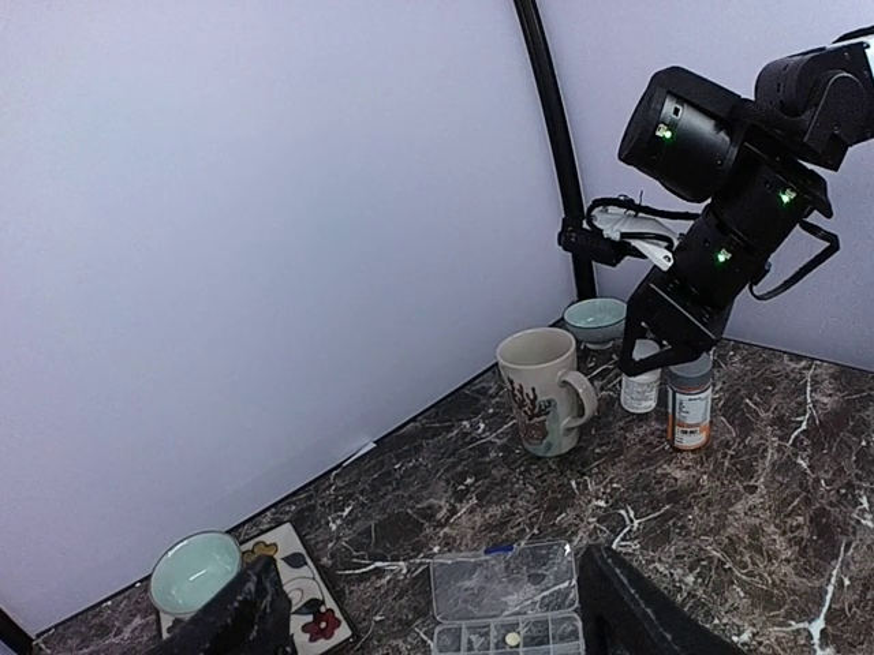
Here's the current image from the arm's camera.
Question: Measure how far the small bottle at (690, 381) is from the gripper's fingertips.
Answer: 44.2 cm

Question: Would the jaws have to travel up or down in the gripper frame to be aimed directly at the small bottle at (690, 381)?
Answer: down

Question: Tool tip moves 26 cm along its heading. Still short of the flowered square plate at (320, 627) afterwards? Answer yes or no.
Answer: no

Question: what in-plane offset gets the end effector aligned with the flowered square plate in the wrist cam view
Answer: 10.6 cm left and 33.5 cm down

